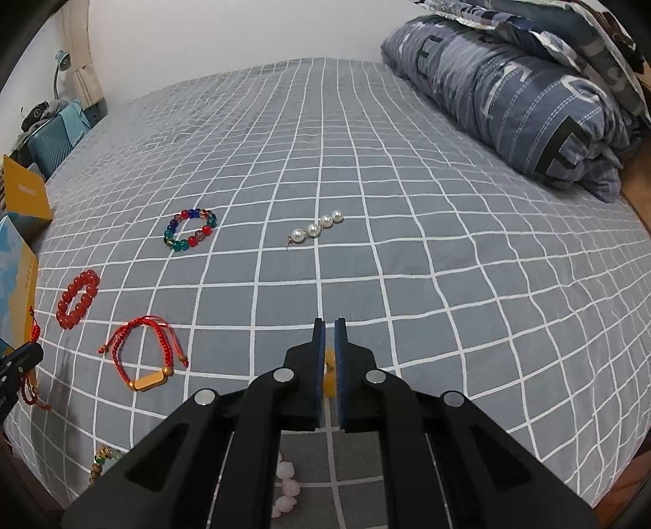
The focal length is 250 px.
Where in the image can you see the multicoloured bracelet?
[190,229]

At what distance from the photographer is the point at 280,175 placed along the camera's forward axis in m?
0.303

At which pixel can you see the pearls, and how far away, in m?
(315, 230), 0.223 m

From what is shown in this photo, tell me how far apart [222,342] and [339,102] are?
618 mm

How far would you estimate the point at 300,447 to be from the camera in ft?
0.398

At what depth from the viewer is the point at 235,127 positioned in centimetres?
46.2

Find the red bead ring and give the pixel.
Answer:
[77,298]

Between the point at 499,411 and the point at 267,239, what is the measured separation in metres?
0.240

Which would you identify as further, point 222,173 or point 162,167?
point 162,167

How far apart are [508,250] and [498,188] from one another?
0.130m

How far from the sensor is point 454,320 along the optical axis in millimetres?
172

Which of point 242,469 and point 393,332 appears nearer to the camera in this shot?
point 242,469

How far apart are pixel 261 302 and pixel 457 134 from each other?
541 mm

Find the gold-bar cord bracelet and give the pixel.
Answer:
(143, 354)

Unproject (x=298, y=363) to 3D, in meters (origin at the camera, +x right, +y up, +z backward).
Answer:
(-0.012, -0.035, -0.083)

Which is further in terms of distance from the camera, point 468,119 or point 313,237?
point 468,119

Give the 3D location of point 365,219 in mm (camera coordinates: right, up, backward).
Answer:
(33, 45, -242)

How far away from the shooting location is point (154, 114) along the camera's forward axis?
611 millimetres

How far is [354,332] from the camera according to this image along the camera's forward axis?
0.560 ft

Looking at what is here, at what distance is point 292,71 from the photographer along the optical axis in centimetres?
70.4

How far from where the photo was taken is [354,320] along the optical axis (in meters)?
0.176
